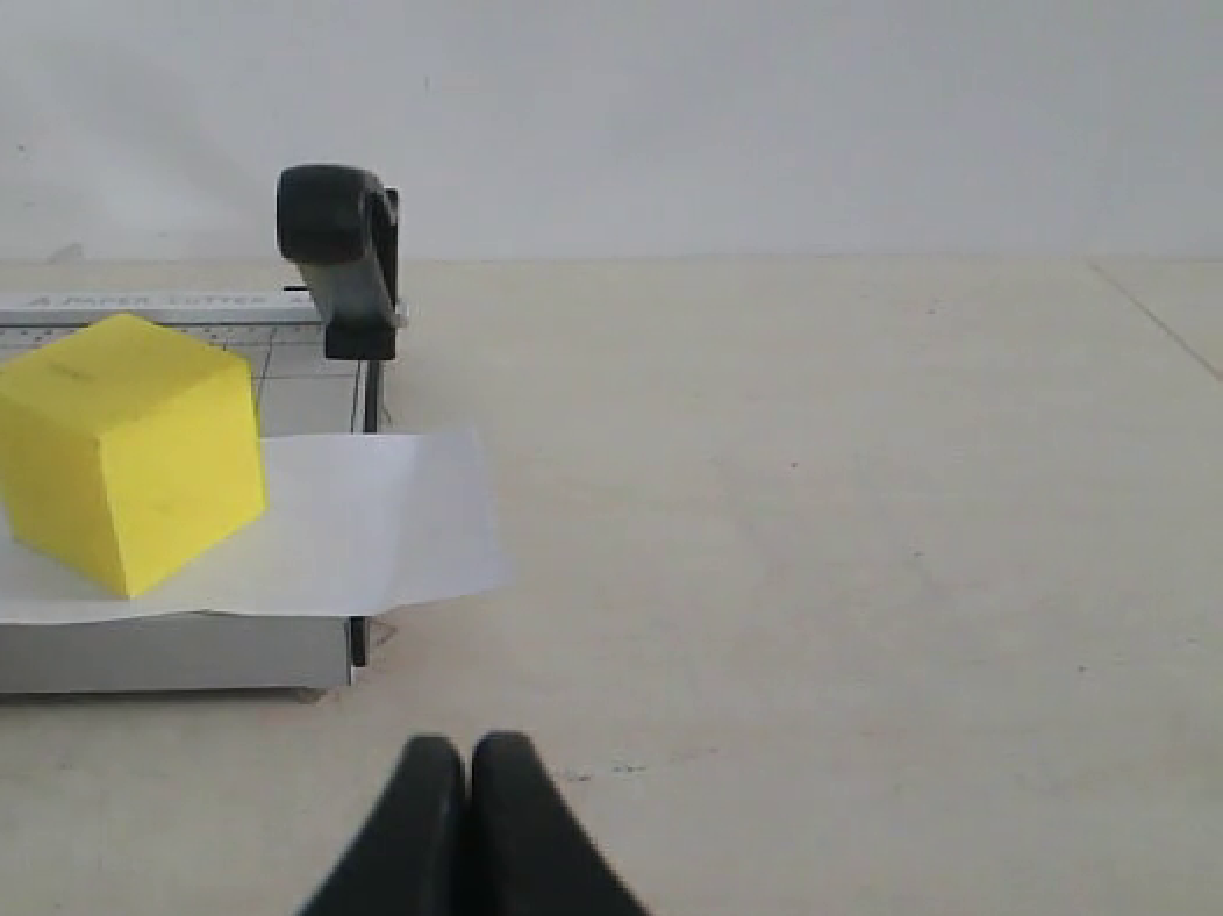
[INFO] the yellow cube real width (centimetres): 9.2
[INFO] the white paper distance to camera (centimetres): 39.9
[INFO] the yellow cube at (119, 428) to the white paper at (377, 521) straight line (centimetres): 9.8
